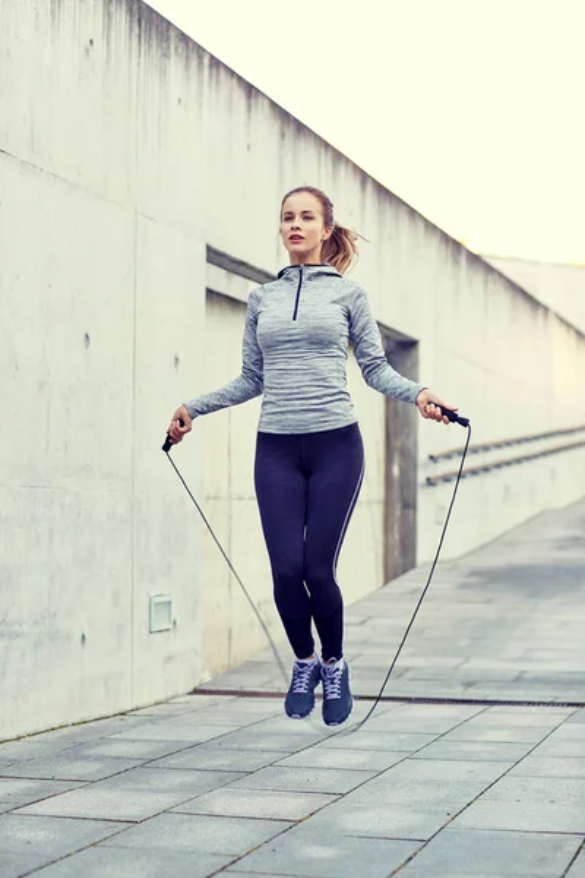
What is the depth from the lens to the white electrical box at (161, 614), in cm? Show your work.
Edge pixels: (161, 594), (161, 632)
Actual span across the view ≈ 23.1 cm
Apparent span = 632 - 594 = 38 px
Focal length ≈ 1480 px
Distance = focal length * actual span / apparent span = 1480 * 23.1 / 38 = 899.7 cm
